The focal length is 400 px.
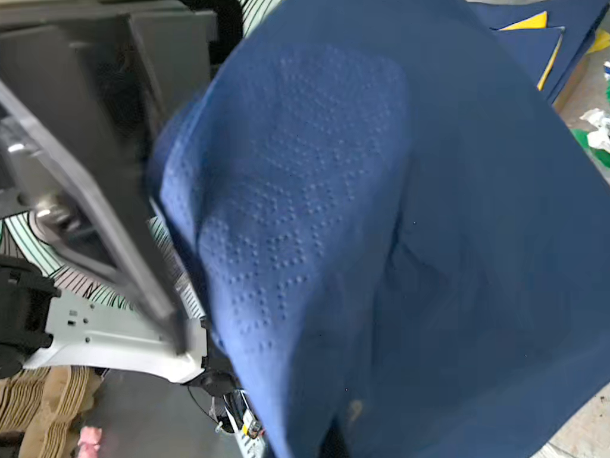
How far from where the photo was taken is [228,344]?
8.1cm

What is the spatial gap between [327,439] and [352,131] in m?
0.058

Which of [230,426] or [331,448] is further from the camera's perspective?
[230,426]

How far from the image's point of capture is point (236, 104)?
0.286 ft

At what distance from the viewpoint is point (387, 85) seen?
0.306 ft

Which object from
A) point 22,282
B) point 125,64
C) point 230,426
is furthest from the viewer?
point 230,426

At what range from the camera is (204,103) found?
0.087m

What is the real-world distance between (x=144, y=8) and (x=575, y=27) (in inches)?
20.49

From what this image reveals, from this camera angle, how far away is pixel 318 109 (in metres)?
0.090

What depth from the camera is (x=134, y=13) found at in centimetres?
10.7

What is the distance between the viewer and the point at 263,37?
9.1 centimetres

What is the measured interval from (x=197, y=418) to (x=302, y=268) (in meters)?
0.711

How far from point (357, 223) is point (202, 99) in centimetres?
4.3

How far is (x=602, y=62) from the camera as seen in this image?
0.496 m

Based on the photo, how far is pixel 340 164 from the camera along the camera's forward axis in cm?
8.7

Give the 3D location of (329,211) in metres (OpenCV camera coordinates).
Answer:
(0.005, -0.004, 0.083)

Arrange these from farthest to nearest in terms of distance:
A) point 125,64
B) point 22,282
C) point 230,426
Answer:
point 230,426 > point 22,282 > point 125,64

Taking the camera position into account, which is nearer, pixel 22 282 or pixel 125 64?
pixel 125 64

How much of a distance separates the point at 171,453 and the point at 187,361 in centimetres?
28.8

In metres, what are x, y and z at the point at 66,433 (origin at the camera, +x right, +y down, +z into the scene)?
(-0.478, 0.378, 0.847)

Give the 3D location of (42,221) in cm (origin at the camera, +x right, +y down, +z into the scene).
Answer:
(-7.1, -0.2, 10.9)
